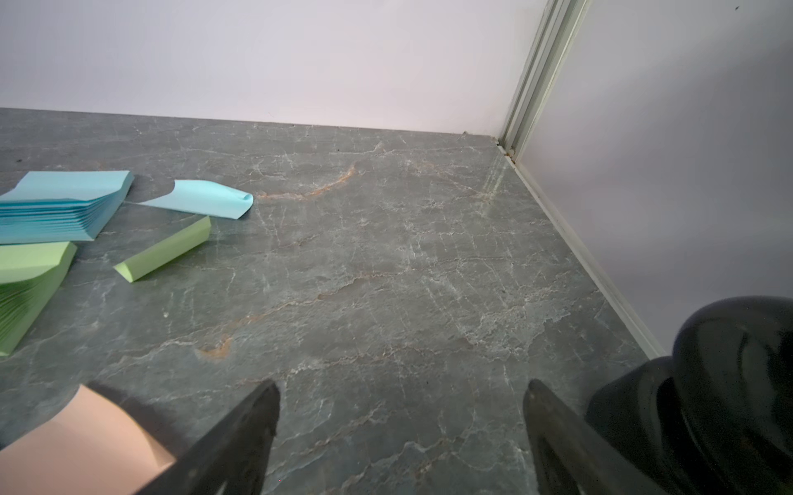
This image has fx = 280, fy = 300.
The arm's lateral step to align the jaws with the green page at column 191, row 236 is 0.162 m left.
Along the tool axis, the green page at column 191, row 236 sits beyond the tool tip by 0.129 m.
